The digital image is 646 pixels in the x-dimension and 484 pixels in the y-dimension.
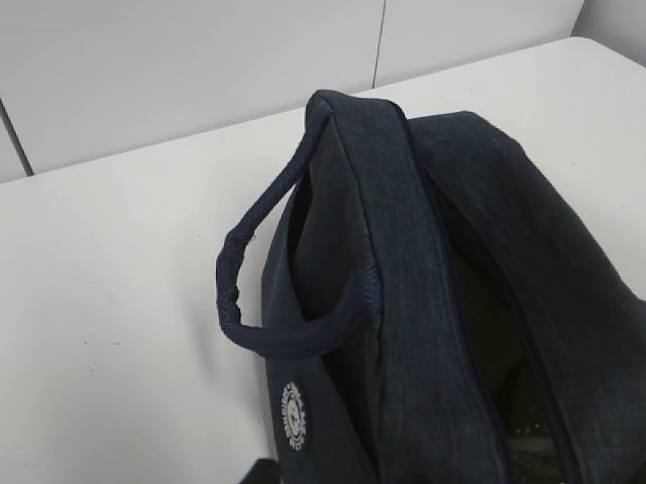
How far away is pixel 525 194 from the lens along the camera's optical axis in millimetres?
224

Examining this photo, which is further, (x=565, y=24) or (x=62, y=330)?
(x=565, y=24)

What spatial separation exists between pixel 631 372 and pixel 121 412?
30.8 centimetres

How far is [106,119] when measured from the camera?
0.516 metres

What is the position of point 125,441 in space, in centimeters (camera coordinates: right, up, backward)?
(-13.0, -14.3, -33.1)

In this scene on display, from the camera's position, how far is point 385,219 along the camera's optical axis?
0.195 metres

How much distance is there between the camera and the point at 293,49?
1.856 feet

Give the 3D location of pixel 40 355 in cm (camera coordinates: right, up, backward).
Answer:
(-20.9, -9.7, -37.2)

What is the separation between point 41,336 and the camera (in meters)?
0.383

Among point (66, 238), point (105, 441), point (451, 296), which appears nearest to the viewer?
point (451, 296)

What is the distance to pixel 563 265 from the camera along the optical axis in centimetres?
21.1

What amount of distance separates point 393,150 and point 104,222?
345 mm

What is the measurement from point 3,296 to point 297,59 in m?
0.380

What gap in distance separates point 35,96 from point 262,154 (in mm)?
221

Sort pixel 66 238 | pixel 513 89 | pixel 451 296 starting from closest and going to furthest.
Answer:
pixel 451 296
pixel 66 238
pixel 513 89

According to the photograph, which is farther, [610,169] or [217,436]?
[610,169]

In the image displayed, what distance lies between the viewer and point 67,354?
1.226 feet

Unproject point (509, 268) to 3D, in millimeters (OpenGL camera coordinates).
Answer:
(82, -19, -220)

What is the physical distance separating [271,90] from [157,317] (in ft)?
1.005

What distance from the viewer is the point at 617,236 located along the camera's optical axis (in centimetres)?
46.6

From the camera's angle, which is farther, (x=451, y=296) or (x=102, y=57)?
(x=102, y=57)

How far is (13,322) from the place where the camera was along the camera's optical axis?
0.392 metres

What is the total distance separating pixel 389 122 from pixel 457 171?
0.131 feet
